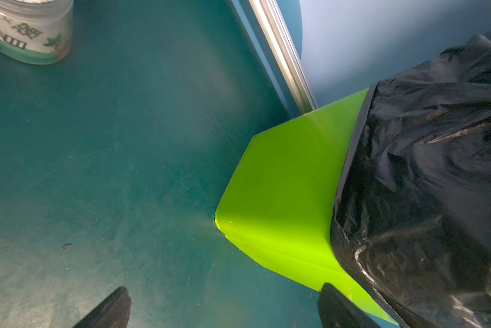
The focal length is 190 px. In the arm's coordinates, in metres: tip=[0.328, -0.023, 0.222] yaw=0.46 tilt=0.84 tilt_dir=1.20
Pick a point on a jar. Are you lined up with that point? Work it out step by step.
Jar: at (25, 27)
Where the gripper would land, going straight down: (122, 233)
Error right in the image ≈ -0.091 m
Error up in the image ≈ 0.180 m
Image right, in the arm's axes = (cos(yaw), sin(yaw)) = (cos(0.46), sin(0.46)) = (0.896, 0.444)
Image up, in the arm's axes = (-sin(yaw), cos(yaw)) = (-0.444, 0.896)
Move = error right · image right + error up · image up = -0.091 · (0.896, 0.444) + 0.180 · (-0.444, 0.896) = (-0.161, 0.121) m
Target = tip + move = (0.328, -0.023) + (-0.161, 0.121) = (0.167, 0.098) m
Distance to move = √((-0.161)² + 0.121²) = 0.201 m
Lined up (within 0.02 m)? 0.201 ≥ 0.02, so no
